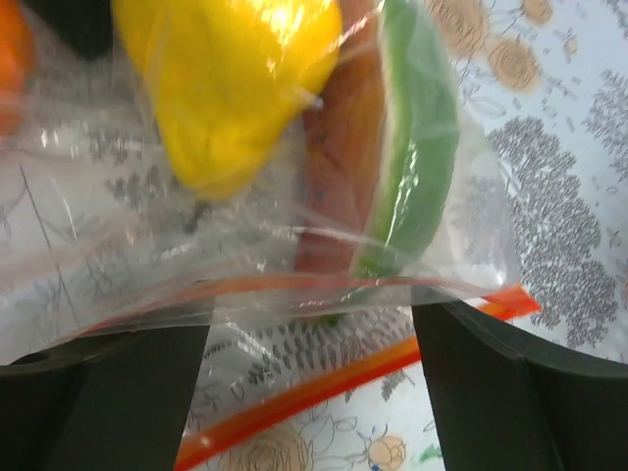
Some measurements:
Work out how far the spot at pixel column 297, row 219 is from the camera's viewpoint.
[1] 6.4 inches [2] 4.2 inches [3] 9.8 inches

1

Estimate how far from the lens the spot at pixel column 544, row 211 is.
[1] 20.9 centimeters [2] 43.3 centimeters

1

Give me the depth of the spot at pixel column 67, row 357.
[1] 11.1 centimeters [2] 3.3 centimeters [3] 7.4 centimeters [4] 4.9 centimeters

3

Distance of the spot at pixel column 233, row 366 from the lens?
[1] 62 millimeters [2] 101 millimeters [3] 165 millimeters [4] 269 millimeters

3

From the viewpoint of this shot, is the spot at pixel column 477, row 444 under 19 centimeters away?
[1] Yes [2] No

1

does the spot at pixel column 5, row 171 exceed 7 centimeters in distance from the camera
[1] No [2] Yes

2

